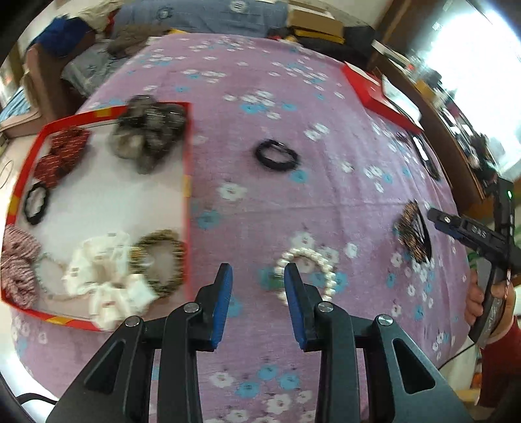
1. Of the two, the red-rimmed tray at 136,204 and the red box at 368,88, which one is farther back?
The red box.
2. how wide would u say the black scrunchie at 281,166 is
A rough figure will do.
I'd put it at 6 cm.
3. Any idea how far the black scrunchie at 281,166 is from the red box at 368,88? A rough figure will do.
I'd say 41 cm.
